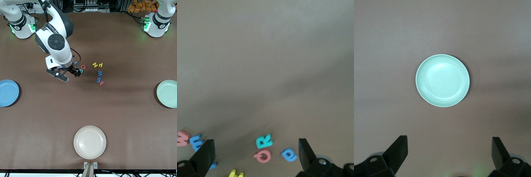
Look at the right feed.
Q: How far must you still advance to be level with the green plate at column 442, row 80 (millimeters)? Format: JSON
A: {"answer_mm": 393}
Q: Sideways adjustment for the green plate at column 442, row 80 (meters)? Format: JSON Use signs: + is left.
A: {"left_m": 0.053}
